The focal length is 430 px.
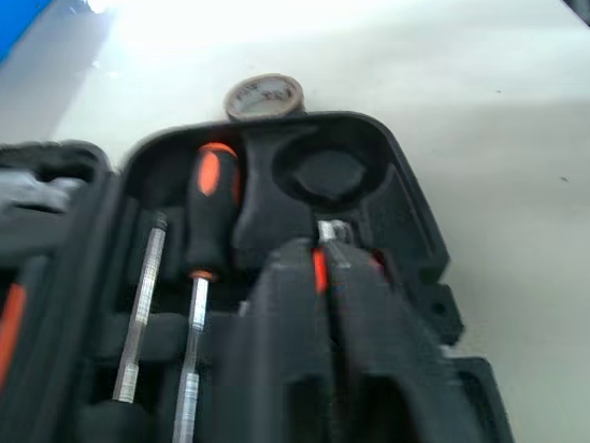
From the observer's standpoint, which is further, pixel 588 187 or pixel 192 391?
pixel 588 187

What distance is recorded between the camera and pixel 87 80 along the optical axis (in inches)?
13.78

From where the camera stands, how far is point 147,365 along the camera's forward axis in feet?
0.488

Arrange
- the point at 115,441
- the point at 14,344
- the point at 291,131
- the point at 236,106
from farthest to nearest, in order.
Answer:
1. the point at 236,106
2. the point at 291,131
3. the point at 14,344
4. the point at 115,441

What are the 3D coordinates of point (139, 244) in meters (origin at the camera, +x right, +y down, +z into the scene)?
(-0.071, 0.011, 0.191)

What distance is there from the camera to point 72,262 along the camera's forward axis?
0.582ft

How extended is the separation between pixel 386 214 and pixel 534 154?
110mm

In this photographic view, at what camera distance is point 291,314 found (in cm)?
6.6

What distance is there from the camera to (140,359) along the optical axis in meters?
0.148

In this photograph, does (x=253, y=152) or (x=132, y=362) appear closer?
(x=132, y=362)

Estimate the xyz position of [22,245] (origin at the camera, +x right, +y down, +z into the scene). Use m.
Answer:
(-0.127, 0.011, 0.191)

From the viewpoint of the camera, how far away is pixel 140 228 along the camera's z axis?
0.198 metres

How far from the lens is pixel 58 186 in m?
0.223

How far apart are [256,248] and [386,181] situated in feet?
0.222

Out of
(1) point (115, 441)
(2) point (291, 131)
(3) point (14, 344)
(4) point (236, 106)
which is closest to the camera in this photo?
(1) point (115, 441)

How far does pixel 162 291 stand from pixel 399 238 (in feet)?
0.332

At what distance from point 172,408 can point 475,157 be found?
197 millimetres

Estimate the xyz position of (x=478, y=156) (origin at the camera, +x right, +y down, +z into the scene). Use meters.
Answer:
(0.101, -0.036, 0.236)

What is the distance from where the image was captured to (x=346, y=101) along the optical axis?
284 millimetres

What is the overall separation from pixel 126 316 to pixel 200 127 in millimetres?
115

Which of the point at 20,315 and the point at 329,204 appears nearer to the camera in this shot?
the point at 20,315

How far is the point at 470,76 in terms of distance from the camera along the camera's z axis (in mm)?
288

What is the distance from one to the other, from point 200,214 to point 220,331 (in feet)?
0.199
